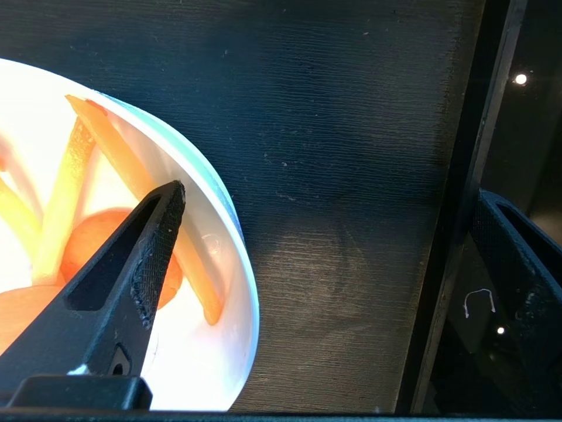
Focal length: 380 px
1. How far away from the viewer does the spot at pixel column 383, row 310 sit? No need to be exact.
157 mm
2. Quick sanity check: the spot at pixel column 342, row 58 more than 80 mm out from the camera?
Yes
3. Now determine: the spot at pixel column 261, row 164 or the spot at pixel column 421, row 378, which is farther from the camera?
The spot at pixel column 421, row 378
